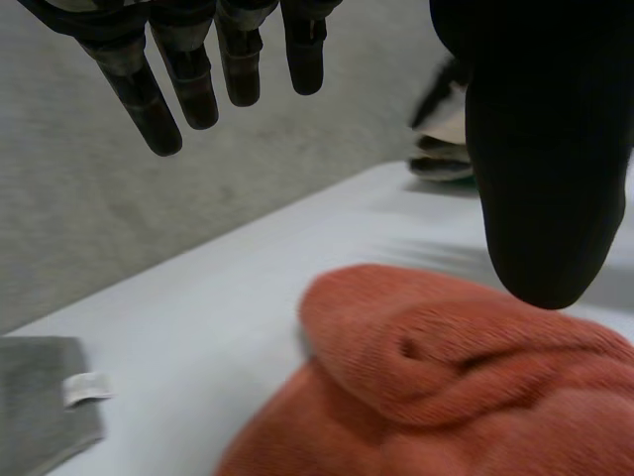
Input: From the camera, how far is the point at column 292, row 462? (in mm)
Output: 225
Input: Is the point at column 280, row 57 nearer to the camera than the point at column 106, row 81, or the other way round?
Output: point at column 106, row 81
Input: If you measured from the camera, would the point at column 489, row 272 or the point at column 334, row 442 be closer?
Output: point at column 334, row 442
